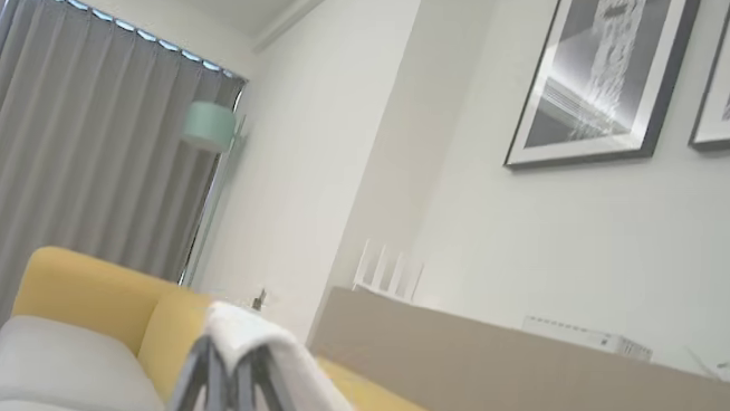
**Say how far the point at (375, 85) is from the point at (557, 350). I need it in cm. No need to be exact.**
About 126 cm.

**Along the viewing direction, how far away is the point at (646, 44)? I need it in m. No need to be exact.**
About 1.52 m.

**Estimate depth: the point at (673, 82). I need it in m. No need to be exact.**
About 1.44 m.

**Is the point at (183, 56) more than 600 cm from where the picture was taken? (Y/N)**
N.

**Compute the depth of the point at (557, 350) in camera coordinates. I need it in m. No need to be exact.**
About 1.06 m.

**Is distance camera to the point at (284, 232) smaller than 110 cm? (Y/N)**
N.

